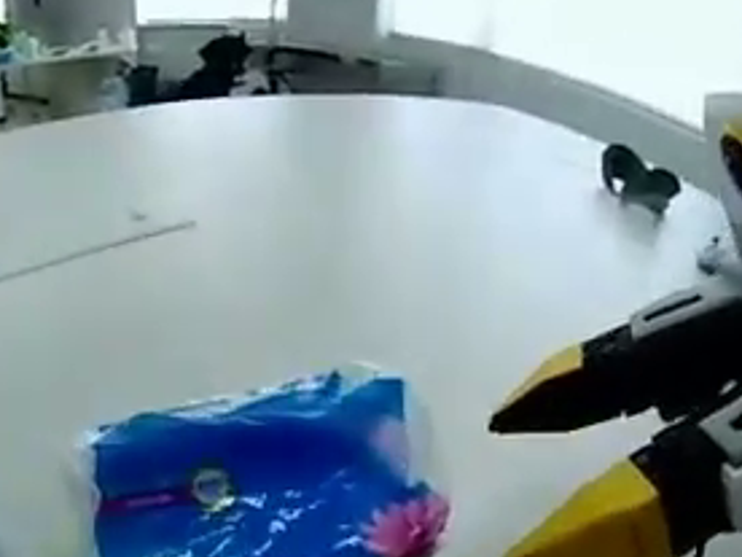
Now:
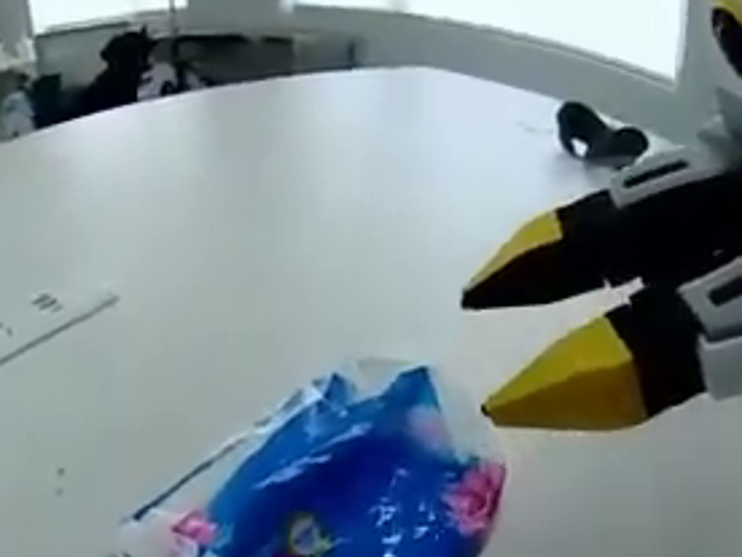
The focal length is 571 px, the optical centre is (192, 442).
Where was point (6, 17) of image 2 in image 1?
[112, 4]
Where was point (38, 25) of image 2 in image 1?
[142, 17]
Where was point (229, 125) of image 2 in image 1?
[303, 129]
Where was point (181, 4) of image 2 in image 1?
[281, 16]
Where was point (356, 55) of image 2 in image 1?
[438, 84]
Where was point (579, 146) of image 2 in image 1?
[617, 184]
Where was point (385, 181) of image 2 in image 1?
[427, 182]
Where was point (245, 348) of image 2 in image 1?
[285, 265]
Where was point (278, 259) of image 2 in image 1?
[323, 218]
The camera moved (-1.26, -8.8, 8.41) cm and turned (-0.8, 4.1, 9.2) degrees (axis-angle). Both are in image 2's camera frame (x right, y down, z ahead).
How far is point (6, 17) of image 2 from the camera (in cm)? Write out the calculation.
Match in image 1: (112, 4)
Lens distortion: too large to triangulate
Depth by eye ≈ 329.6 cm
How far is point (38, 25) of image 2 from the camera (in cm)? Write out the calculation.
Match in image 1: (142, 17)
Lens distortion: too large to triangulate
Depth by eye ≈ 317.8 cm
